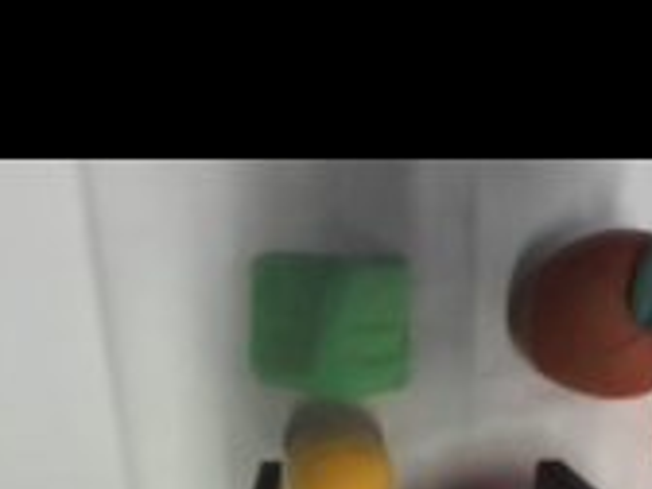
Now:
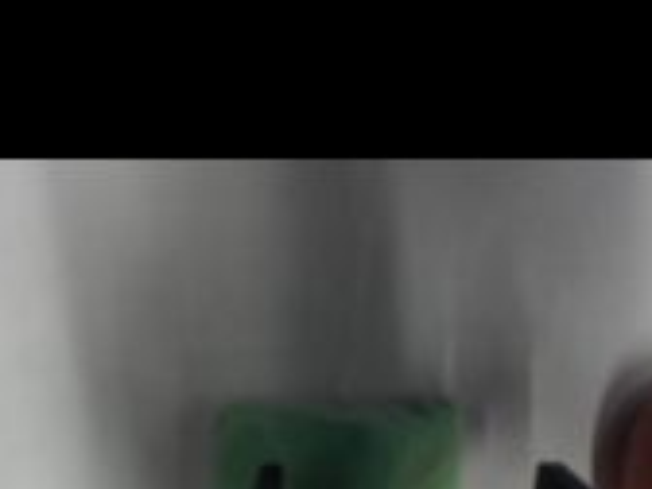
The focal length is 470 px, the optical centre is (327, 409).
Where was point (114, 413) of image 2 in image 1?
[197, 264]
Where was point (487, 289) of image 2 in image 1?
[432, 188]
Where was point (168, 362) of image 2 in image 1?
[229, 234]
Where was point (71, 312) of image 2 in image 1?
[174, 201]
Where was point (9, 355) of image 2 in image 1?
[140, 227]
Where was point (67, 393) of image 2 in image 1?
[171, 251]
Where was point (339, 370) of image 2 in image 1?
[333, 241]
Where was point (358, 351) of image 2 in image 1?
[346, 229]
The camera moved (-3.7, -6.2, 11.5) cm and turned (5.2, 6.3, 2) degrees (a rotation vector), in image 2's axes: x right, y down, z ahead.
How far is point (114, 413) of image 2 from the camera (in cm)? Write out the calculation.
Match in image 1: (197, 264)
Lens distortion: small
Corrected for the turn = (197, 264) rotated by (-5.2, -6.3, -2) degrees = (139, 311)
Shift in y = 311 - 413 = -102 px
Pixels from centre = 311 - 409 = -98 px
Depth = (focal length * move down - pixels from centre * move ahead) / shift = (470 * (-6.2) - (-98) * 11.5) / (-102) = (-2914 - (-1127)) / (-102) = -1787 / (-102) = 17.5 cm
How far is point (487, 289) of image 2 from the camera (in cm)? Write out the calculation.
Match in image 1: (432, 188)
Lens distortion: small
Corrected for the turn = (432, 188) rotated by (-5.2, -6.3, -2) degrees = (369, 239)
Shift in x = 369 - 487 = -118 px
Pixels from centre = 369 - 327 = 42 px
Depth = (focal length * move right - pixels from centre * move ahead) / shift = (470 * (-3.7) - 42 * 11.5) / (-118) = (-1739 - 483) / (-118) = -2222 / (-118) = 18.8 cm
